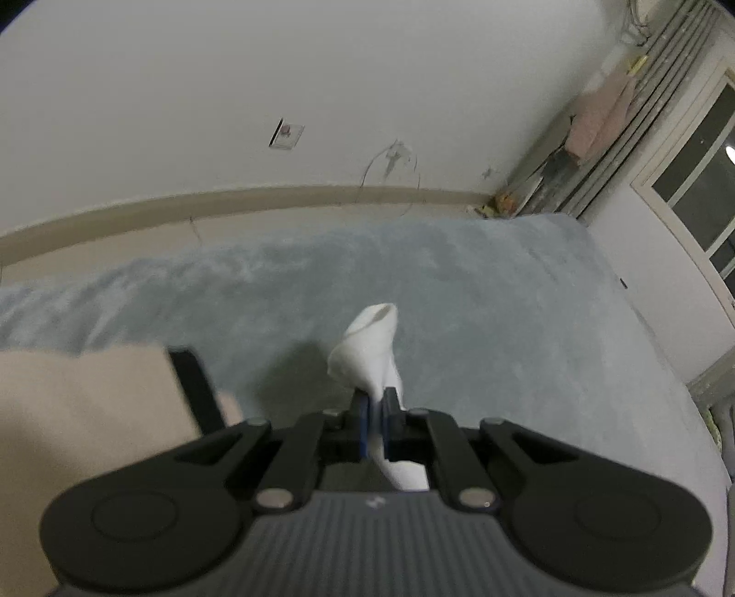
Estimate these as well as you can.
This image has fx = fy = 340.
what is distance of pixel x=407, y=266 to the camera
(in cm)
37.2 centimeters.
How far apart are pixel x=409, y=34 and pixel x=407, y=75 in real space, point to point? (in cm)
16.7 centimeters.
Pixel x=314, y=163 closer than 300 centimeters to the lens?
Yes.
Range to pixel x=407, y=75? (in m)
0.946 meters.
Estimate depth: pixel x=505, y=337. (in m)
0.393 meters.
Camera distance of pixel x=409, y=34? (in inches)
31.1 inches.
